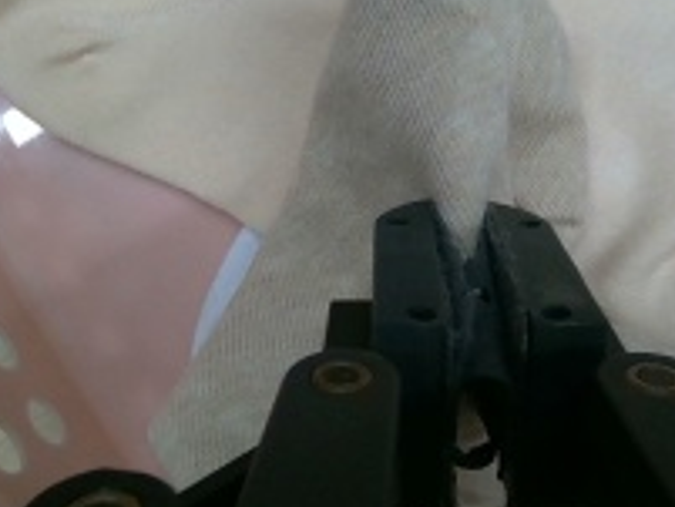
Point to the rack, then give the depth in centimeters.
not in view
